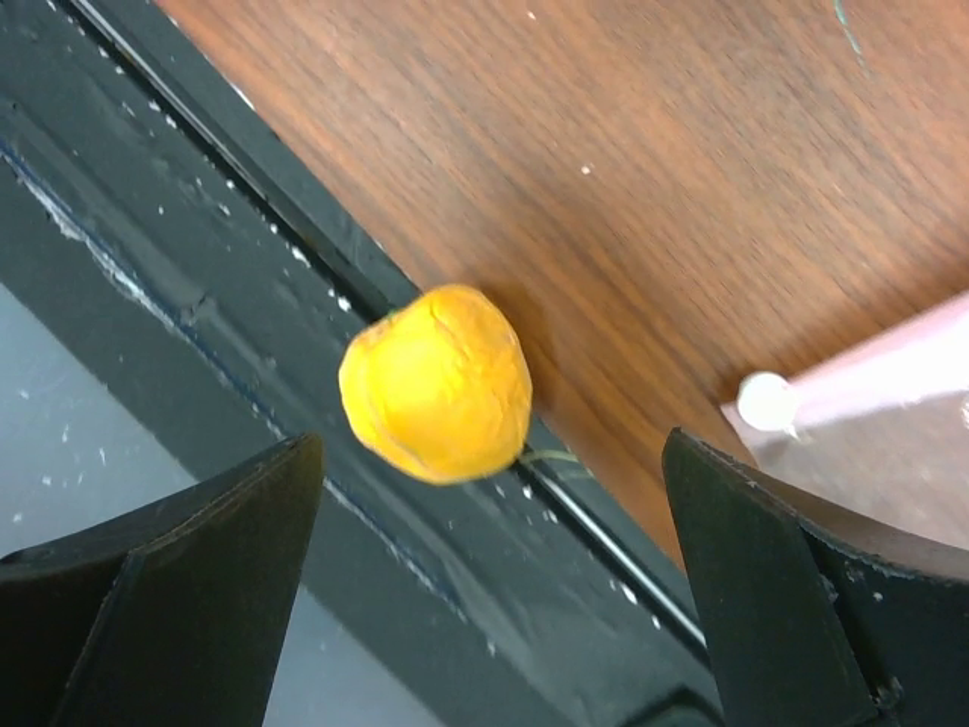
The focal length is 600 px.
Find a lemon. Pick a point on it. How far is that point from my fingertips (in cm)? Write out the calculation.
Where the fingertips would meet: pixel (491, 444), depth ≈ 14.9 cm
Lemon: pixel (435, 382), depth ≈ 16.5 cm
Ahead = object depth - fingertip depth = 16.5 - 14.9 = 1.6 cm
Right of the fingertips ≈ -1.6 cm
Down from the fingertips ≈ -1.5 cm
Straight-line distance = √(ahead² + right² + down²) = √(1.6² + (-1.6)² + (-1.5)²) = 2.7 cm
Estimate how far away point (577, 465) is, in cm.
22.1
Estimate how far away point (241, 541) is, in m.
0.103
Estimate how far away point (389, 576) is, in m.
0.249
